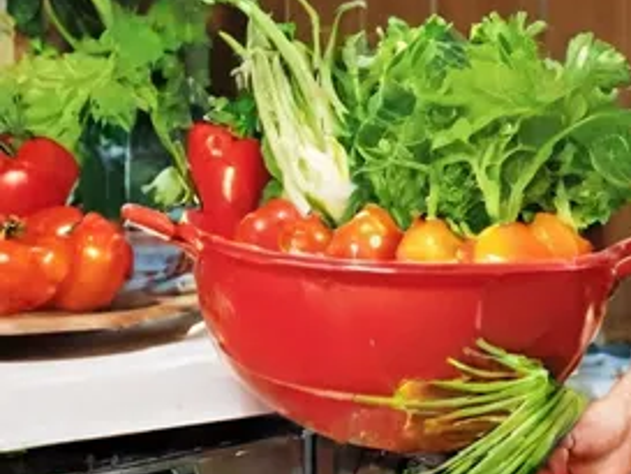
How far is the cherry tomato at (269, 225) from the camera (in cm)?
156.2
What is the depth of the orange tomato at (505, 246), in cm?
152.4
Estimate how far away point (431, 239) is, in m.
1.531
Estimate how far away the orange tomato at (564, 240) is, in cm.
157.8
